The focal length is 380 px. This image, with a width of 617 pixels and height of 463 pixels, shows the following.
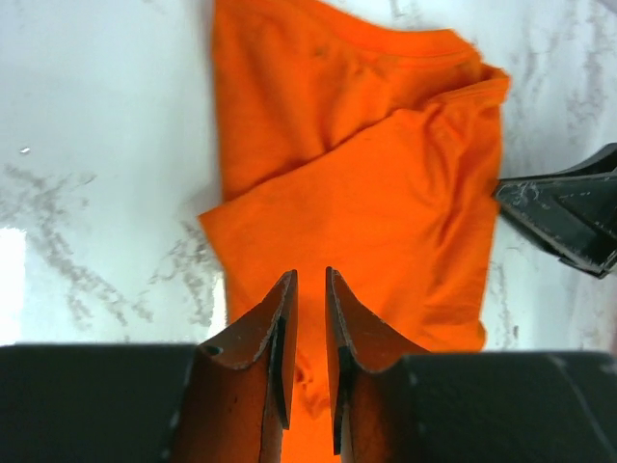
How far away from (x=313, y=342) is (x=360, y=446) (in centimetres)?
17.0

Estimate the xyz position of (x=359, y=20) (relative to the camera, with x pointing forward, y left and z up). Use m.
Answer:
(0.223, -0.027, 0.126)

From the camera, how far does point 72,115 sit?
169mm

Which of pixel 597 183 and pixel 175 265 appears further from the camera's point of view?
pixel 597 183

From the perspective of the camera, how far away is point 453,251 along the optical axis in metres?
0.274

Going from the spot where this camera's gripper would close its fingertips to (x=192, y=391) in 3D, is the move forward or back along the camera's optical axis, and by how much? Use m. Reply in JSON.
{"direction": "back", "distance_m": 0.115}

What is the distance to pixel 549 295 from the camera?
36.7 centimetres

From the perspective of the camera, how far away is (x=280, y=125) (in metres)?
0.205

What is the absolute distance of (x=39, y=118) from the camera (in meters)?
0.164

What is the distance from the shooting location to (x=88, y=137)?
0.173 m

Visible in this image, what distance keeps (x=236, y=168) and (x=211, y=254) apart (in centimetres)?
4.9

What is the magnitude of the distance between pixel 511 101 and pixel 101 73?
29.7cm

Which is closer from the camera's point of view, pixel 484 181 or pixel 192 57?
pixel 192 57

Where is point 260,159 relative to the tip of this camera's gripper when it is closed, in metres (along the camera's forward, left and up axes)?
(0.054, 0.027, 0.058)

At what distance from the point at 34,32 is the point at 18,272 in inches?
4.10

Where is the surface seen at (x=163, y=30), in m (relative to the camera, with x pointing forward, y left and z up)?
(0.183, 0.074, 0.099)

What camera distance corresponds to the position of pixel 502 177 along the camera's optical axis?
0.315 m

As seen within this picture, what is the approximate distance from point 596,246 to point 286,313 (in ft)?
0.782

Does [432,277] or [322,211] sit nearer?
[322,211]

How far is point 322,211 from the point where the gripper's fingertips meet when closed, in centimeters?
8.0

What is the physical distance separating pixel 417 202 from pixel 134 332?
19.0cm

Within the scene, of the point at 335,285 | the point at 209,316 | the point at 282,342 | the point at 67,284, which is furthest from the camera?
the point at 209,316

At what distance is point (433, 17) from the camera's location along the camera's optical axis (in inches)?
10.28

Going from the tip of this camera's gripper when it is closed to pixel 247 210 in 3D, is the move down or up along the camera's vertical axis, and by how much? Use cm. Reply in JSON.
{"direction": "up", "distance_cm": 3.0}

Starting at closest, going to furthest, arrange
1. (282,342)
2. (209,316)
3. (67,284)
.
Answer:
(282,342) → (67,284) → (209,316)

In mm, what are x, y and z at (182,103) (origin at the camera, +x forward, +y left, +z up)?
(191, 67, 66)

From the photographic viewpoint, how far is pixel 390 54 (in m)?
0.236
